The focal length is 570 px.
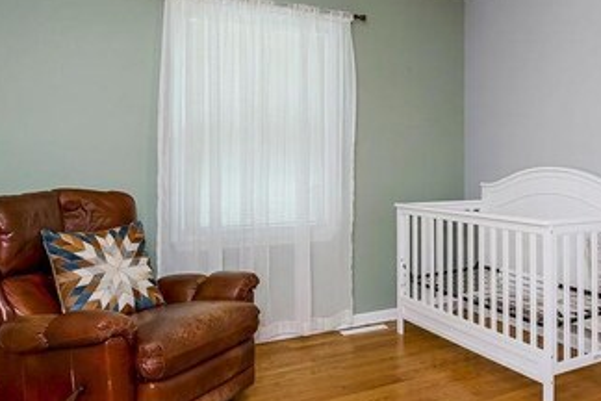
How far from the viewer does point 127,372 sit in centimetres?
239

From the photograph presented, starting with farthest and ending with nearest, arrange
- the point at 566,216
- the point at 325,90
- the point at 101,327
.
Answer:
the point at 325,90, the point at 566,216, the point at 101,327

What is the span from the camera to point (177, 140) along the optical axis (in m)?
3.52

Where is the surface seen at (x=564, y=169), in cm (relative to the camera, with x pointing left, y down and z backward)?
(-163, -18, -327)

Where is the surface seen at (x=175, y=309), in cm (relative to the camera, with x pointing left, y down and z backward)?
(54, 48, -277)

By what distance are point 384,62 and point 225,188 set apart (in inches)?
58.1

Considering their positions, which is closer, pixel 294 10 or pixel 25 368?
pixel 25 368

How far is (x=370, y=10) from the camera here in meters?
3.99

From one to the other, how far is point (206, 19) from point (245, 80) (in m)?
0.43

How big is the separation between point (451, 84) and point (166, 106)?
2.16 m

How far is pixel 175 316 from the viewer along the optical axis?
2626 mm

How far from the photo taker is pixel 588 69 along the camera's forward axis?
3132 mm

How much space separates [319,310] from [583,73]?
2297 millimetres

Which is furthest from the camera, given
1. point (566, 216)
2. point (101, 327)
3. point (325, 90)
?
point (325, 90)

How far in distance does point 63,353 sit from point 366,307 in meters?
2.19

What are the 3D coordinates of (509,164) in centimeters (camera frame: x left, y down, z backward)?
(-150, -26, -388)

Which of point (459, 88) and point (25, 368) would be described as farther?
point (459, 88)

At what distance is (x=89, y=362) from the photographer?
2387 mm

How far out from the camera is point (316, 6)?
151 inches

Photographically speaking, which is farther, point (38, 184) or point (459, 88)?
point (459, 88)

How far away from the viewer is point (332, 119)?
152 inches

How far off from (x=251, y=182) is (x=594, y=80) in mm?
2201

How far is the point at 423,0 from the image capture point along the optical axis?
13.7ft
